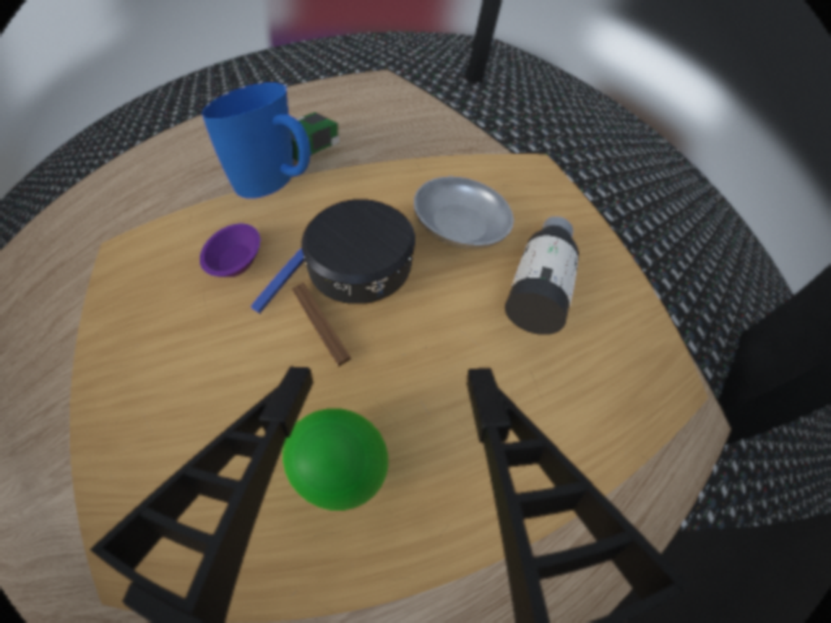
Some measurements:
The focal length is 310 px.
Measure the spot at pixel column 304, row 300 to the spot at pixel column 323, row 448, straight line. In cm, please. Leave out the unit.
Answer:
12.1
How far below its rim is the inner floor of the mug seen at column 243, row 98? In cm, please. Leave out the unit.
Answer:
9.7
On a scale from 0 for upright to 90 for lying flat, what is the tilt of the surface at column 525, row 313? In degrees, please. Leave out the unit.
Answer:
0
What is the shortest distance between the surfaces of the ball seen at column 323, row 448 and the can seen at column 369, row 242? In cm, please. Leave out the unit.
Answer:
8.1
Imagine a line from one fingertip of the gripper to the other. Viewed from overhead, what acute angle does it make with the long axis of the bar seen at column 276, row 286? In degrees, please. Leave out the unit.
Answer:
63
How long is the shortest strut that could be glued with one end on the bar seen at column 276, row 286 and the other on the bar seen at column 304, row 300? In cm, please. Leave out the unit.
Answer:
1.2
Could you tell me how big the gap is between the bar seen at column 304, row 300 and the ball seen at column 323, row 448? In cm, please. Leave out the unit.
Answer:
3.8
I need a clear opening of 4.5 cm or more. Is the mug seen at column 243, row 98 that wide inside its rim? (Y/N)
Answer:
Y
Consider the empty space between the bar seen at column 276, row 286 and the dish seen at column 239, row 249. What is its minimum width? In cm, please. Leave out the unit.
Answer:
2.4
